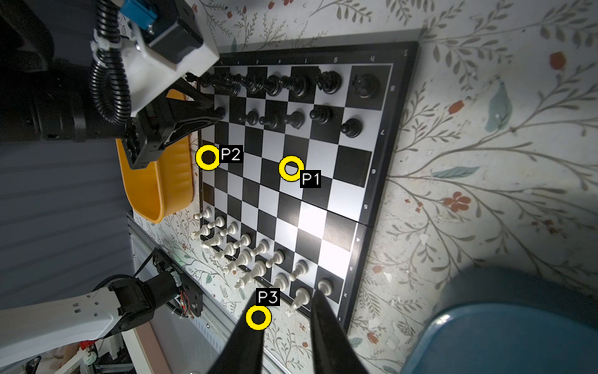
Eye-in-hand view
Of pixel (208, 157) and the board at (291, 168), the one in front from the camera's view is the board at (291, 168).
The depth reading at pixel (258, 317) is 3.0 inches.
